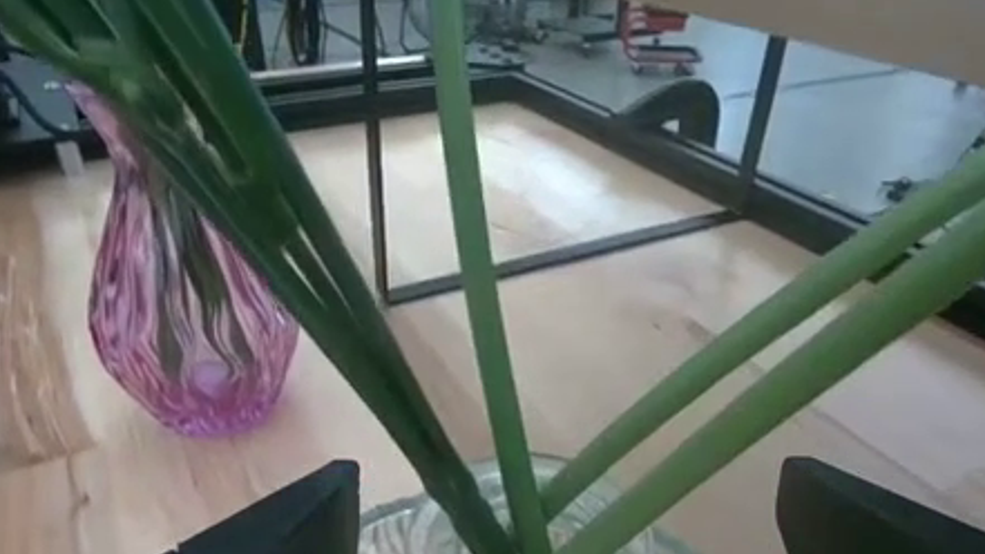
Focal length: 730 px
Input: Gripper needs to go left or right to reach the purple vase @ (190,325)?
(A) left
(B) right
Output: (A) left
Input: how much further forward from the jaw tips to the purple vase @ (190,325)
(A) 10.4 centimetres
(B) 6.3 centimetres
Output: (A) 10.4 centimetres
